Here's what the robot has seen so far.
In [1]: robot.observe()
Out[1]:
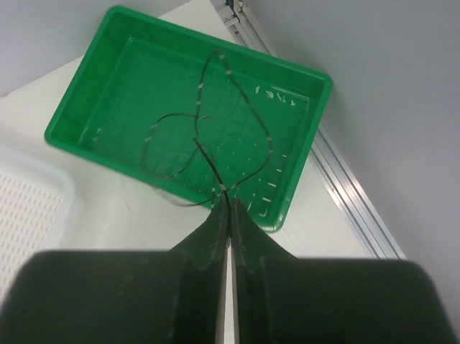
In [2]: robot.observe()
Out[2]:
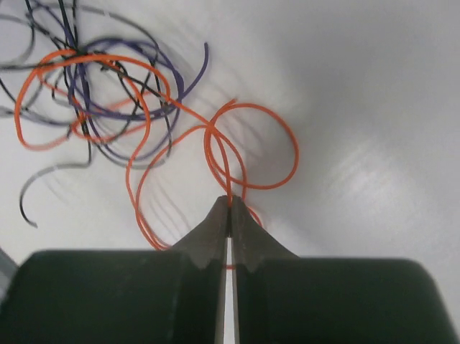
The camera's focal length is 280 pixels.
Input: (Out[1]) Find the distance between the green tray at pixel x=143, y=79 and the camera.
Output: Around 0.503 m.
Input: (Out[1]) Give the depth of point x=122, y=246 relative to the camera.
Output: It's roughly 0.447 m from the lens.
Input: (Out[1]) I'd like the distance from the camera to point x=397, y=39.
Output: 0.290 m, roughly.
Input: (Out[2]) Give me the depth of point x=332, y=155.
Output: The camera is 0.145 m from point x=332, y=155.
